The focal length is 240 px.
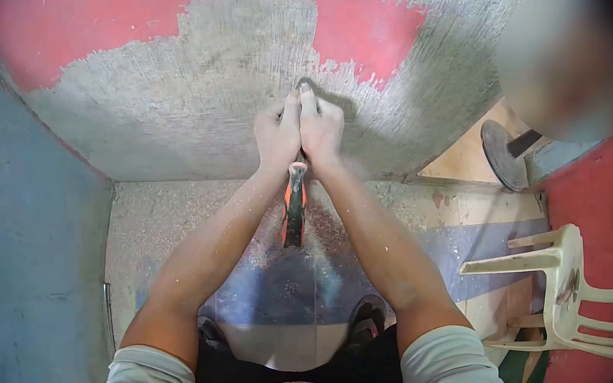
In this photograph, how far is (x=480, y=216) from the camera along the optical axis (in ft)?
2.67

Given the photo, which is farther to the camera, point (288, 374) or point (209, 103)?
point (288, 374)

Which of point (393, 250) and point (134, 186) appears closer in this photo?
point (393, 250)

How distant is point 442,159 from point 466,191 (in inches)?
7.40

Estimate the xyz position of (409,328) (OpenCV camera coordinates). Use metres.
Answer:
(0.125, 0.162, 0.231)

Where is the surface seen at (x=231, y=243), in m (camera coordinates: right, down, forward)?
(-0.100, 0.070, 0.302)

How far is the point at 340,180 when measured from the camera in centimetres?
33.5

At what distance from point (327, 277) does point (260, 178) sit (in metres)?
0.48

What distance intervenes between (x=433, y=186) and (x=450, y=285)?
0.39m

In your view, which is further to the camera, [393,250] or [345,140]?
[345,140]

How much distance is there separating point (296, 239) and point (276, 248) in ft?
1.27

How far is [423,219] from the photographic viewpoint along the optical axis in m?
0.79

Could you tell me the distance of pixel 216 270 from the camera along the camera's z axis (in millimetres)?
287

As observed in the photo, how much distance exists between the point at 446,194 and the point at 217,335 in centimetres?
95.2

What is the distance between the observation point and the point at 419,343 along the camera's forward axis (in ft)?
0.64

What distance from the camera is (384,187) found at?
0.81 meters

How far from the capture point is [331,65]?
33.8 centimetres

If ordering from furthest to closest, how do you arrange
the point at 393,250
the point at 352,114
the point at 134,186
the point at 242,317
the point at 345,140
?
the point at 134,186 > the point at 242,317 > the point at 345,140 > the point at 352,114 > the point at 393,250

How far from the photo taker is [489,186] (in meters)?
0.84

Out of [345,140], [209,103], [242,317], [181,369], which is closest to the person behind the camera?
[181,369]

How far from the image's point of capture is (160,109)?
1.262 feet

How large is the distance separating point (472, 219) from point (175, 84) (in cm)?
107.2

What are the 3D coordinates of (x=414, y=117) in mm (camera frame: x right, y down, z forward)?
(234, -162, 461)
